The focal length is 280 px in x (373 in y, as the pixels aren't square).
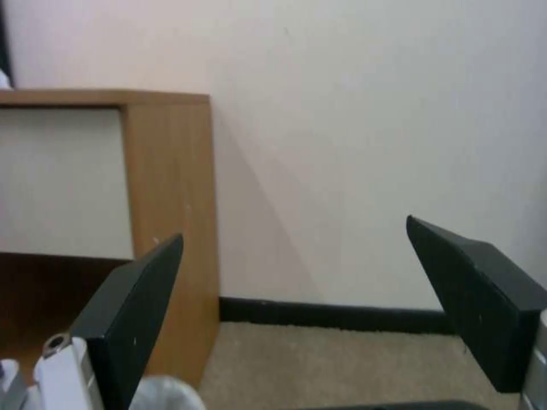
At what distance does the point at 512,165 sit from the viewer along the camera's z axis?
641mm

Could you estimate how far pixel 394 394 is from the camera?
56.7 cm

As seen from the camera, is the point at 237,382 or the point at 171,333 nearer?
the point at 171,333

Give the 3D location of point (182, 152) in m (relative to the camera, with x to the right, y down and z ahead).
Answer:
(-0.161, -0.072, 0.490)

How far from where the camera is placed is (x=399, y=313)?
2.429 feet

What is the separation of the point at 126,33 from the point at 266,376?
67.1 centimetres

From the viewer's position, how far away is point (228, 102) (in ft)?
2.169

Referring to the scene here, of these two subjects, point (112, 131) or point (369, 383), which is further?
point (369, 383)

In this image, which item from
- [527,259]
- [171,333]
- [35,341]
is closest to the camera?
[171,333]

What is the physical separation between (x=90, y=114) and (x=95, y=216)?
102 mm

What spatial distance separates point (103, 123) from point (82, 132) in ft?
0.097

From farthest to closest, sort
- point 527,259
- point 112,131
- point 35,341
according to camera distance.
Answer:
1. point 527,259
2. point 35,341
3. point 112,131

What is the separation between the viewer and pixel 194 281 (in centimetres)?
56.6

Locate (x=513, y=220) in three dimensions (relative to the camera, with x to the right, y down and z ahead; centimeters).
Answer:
(58.2, 2.5, 66.9)

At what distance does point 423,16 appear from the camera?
589 mm

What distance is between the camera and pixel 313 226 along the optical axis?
2.344ft

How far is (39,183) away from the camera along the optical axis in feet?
1.177

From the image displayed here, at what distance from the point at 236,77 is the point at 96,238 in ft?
1.327

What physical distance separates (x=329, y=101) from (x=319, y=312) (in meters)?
0.414

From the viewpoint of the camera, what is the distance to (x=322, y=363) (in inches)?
25.03

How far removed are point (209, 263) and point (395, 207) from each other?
466mm

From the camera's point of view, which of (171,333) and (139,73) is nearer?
(171,333)

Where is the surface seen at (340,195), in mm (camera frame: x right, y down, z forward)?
(166, -21, 690)
